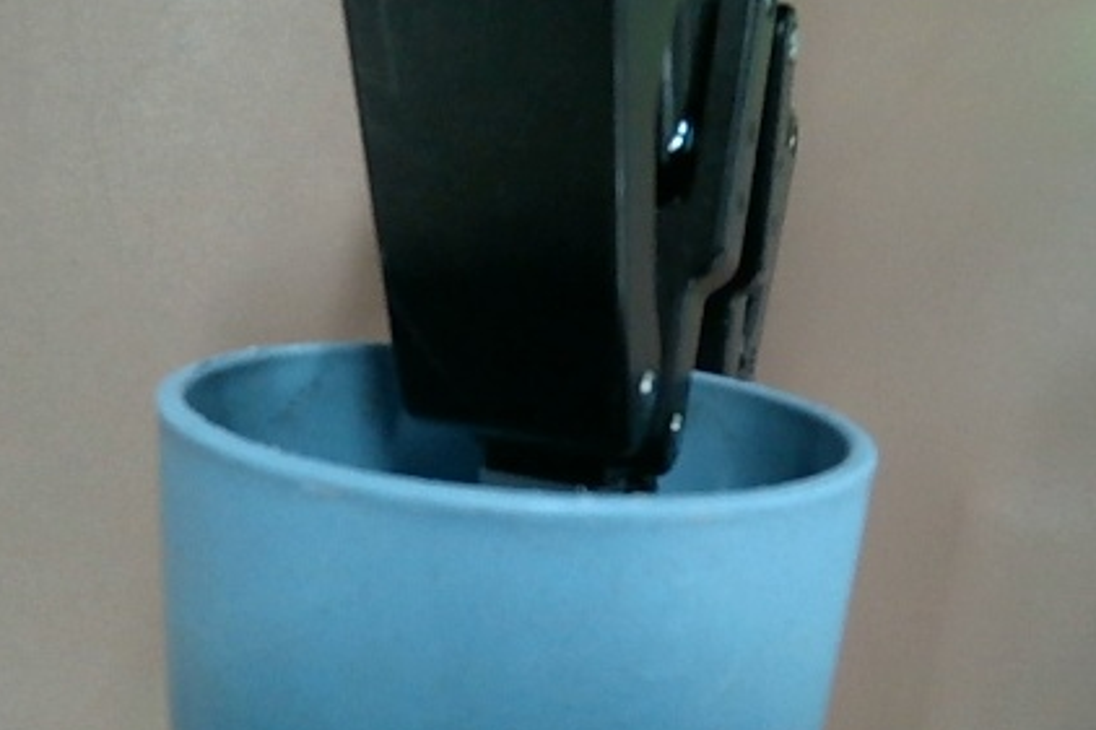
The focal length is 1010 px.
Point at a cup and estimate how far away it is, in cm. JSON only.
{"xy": [497, 728], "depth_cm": 8.3}
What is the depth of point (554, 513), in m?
0.08
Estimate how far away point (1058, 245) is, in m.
0.54
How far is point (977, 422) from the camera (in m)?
0.52
